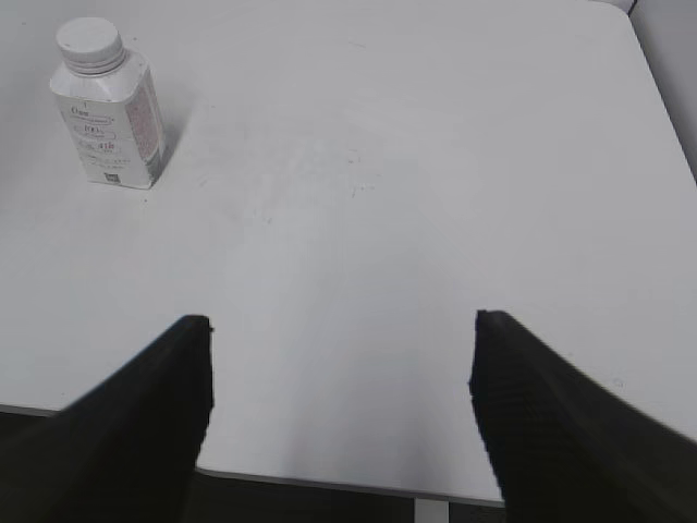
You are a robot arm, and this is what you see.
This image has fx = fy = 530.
the bottle at (110,126) offset left or right of the gripper ... Left 16.4 cm
the bottle at (110,126) along-axis offset from the fingertips ... 29.2 cm
